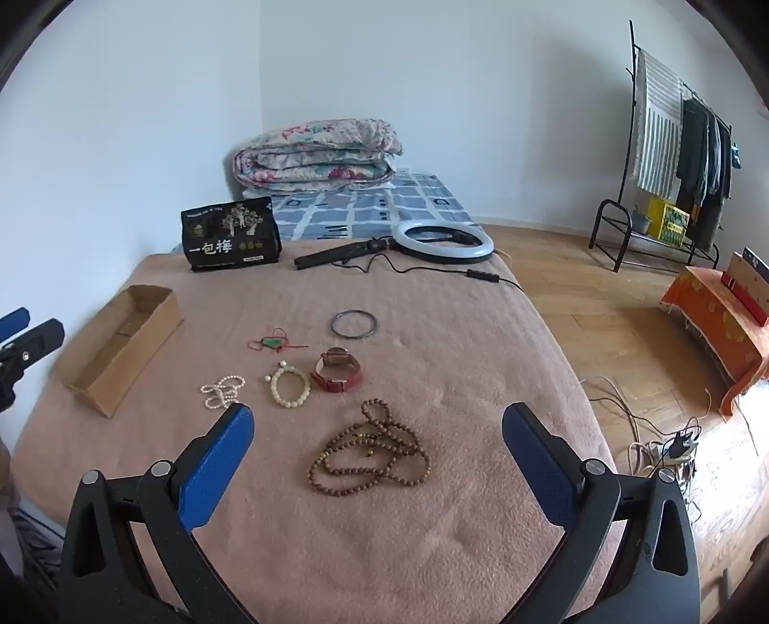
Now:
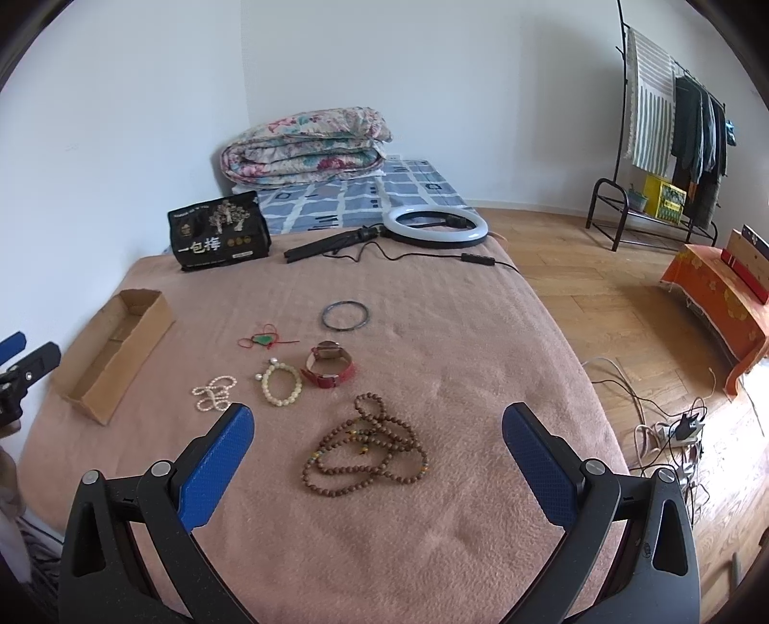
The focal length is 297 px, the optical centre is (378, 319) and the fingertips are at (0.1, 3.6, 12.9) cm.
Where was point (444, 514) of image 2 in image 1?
[444, 516]
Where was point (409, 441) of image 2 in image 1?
[413, 446]
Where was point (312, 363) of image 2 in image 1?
[321, 367]
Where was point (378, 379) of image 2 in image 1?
[384, 386]
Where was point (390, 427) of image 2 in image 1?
[395, 432]
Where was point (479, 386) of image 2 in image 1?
[480, 396]
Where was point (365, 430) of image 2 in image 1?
[371, 434]
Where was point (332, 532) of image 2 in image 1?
[336, 530]
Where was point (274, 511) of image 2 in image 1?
[278, 509]
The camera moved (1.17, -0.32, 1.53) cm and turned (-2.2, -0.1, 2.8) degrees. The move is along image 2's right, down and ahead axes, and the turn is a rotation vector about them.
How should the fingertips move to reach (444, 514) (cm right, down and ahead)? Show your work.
Match in image 1: (444, 516)
Lens distortion: large, but it has little effect on this depth
Corrected for the turn = (444, 516) rotated by (2.2, 0.1, -2.8) degrees = (452, 497)
Shift in y = 497 − 514 = -17 px
Pixels from centre = 497 − 319 = 178 px
Depth = (focal length × move down − pixels from centre × move ahead) / shift = (297 × (-0.32) − 178 × 1.53) / (-17) = (-95.04 − 272.34) / (-17) = -367.38 / (-17) = 21.6 cm
Right of the camera ≈ 5.8 cm
Down from the camera ≈ 17.3 cm
Offset = (right, down, depth) − fingertips = (5.8, 17.3, 21.6) − (0.1, 3.6, 12.9) = (5.7, 13.7, 8.7) cm
Is that point where the fingertips would close? no
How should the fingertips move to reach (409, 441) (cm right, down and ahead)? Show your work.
Match in image 1: (413, 446)
Lens distortion: small
Corrected for the turn = (413, 446) rotated by (2.2, 0.1, -2.8) degrees = (419, 431)
Shift in x = 419 − 409 = 10 px
Pixels from centre = 419 − 378 = 41 px
Depth = (focal length × move right − pixels from centre × move ahead) / shift = (297 × 1.17 − 41 × 1.53) / 10 = (347.49 − 62.73) / 10 = 284.76 / 10 = 28.5 cm
Right of the camera ≈ 3.2 cm
Down from the camera ≈ 12.5 cm
Offset = (right, down, depth) − fingertips = (3.2, 12.5, 28.5) − (0.1, 3.6, 12.9) = (3.1, 8.9, 15.6) cm
Is that point where the fingertips would close? no
